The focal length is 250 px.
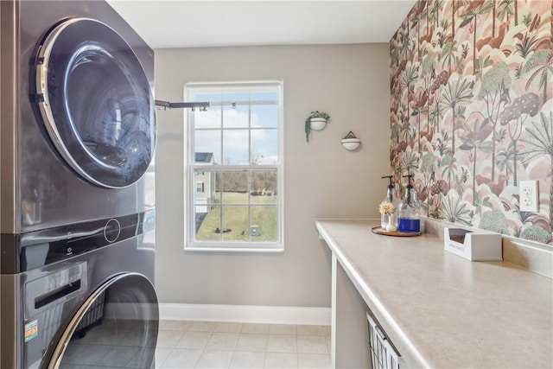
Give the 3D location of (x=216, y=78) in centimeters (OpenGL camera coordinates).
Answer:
(-54, 95, -226)

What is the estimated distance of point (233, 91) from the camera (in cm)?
232

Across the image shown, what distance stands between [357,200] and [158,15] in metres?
2.10

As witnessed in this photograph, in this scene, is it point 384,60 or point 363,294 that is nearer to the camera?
point 363,294

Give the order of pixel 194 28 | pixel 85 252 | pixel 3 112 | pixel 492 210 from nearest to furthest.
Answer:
pixel 3 112 < pixel 85 252 < pixel 492 210 < pixel 194 28

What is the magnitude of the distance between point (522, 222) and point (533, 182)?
0.16 metres

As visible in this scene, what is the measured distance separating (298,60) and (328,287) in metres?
1.99

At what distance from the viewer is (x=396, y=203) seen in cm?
181

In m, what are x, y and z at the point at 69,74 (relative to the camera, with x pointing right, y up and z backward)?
(-0.59, 0.31, -0.73)

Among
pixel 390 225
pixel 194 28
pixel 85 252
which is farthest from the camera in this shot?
pixel 194 28

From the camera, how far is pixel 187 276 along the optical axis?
226 cm

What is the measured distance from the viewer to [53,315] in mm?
667

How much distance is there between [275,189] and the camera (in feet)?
7.61

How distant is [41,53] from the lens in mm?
635

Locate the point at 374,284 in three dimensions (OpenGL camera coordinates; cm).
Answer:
(29, -30, -75)

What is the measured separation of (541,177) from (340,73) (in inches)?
65.2

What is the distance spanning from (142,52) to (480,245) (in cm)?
162

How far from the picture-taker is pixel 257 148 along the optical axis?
2.32 metres

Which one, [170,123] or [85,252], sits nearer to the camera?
[85,252]

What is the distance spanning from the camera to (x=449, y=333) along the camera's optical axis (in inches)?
20.2

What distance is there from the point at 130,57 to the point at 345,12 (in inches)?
60.1

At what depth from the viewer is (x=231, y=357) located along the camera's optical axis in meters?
1.76

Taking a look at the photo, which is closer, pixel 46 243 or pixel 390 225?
pixel 46 243
